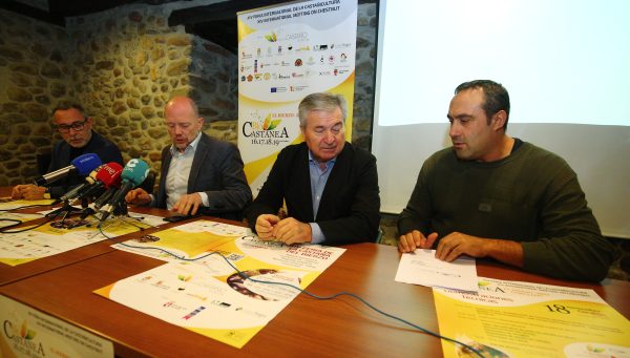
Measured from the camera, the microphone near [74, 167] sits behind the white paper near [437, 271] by 0.39 metres.
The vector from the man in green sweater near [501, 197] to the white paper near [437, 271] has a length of 0.42 metres.
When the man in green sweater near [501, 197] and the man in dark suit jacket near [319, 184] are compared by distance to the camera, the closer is the man in green sweater.
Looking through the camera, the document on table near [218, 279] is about 0.77 metres away.
